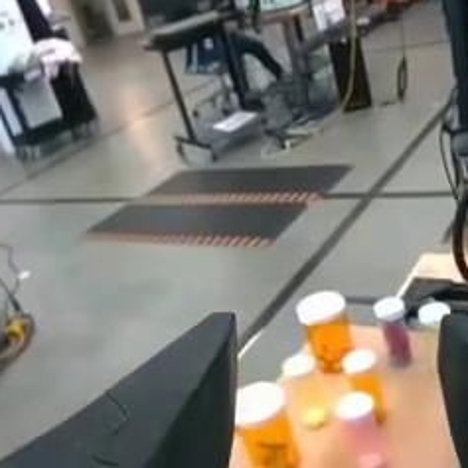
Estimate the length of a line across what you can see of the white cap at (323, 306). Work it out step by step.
Physical size: about 4.6 cm
Opposite edges: (296, 313), (344, 301)
Apparent size = sqrt((344 - 296)^2 + (313 - 301)^2) = 49 px
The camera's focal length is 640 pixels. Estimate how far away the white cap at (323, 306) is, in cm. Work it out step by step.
Depth = focal length * physical size / apparent size = 640 * 4.6 / 49 = 60.1 cm
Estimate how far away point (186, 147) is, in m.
5.05
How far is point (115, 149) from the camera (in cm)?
554.4
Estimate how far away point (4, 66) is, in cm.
552.0
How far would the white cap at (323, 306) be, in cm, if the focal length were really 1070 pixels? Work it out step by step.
Depth = focal length * physical size / apparent size = 1070 * 4.6 / 49 = 100.4 cm
